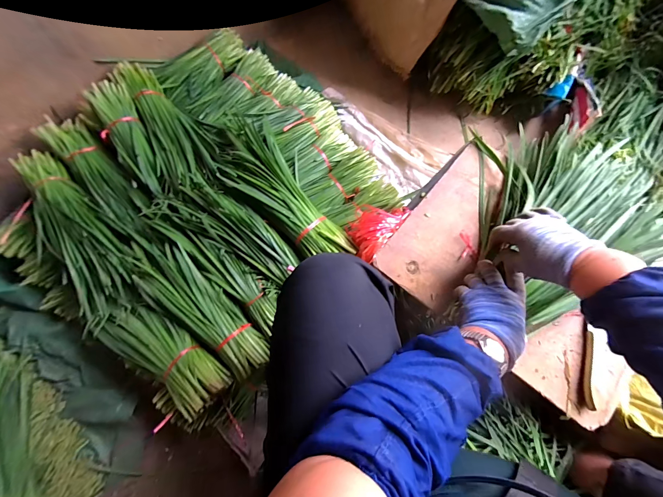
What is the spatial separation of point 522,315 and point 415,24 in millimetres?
791

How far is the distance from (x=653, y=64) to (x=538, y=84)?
1.082ft

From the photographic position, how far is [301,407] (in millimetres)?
313

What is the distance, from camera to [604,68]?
845mm

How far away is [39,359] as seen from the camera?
71.5cm

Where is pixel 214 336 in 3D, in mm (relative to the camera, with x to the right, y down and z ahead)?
(-226, 171, 573)

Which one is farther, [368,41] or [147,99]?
[368,41]

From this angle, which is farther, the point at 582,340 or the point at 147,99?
the point at 147,99

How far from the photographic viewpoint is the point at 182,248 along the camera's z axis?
62.1cm

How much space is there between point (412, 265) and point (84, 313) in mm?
681

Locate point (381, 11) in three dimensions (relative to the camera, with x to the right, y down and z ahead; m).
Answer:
(0.140, -0.668, 0.837)

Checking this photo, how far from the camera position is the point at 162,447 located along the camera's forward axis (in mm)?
684

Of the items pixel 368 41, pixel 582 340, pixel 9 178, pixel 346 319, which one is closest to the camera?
pixel 346 319

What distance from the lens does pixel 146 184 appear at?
0.67 m

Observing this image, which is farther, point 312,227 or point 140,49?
point 140,49

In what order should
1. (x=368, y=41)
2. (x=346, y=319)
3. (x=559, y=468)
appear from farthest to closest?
(x=368, y=41), (x=559, y=468), (x=346, y=319)

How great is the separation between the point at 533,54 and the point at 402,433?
99.1 centimetres

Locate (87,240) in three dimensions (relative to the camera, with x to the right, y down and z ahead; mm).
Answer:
(-523, -18, 637)

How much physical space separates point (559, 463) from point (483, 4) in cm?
101.0

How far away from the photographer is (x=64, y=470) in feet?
2.13

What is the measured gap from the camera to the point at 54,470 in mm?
640

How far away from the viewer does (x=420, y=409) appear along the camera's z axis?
26.1 cm

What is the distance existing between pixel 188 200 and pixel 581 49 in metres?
1.08
